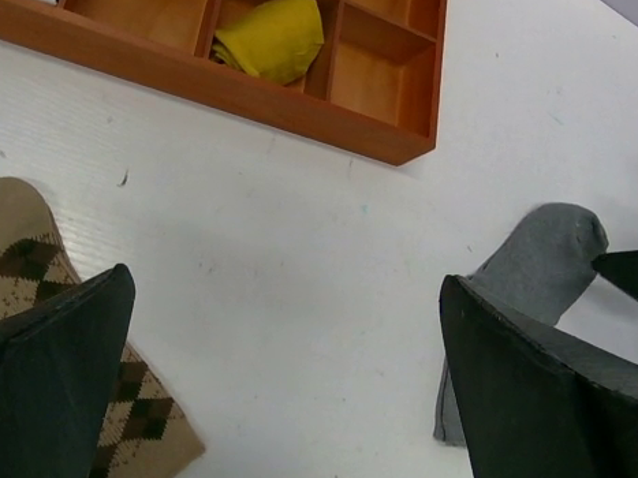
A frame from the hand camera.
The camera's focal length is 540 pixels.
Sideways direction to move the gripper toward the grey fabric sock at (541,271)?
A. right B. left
A.
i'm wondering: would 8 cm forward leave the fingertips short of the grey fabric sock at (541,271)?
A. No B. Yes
B.
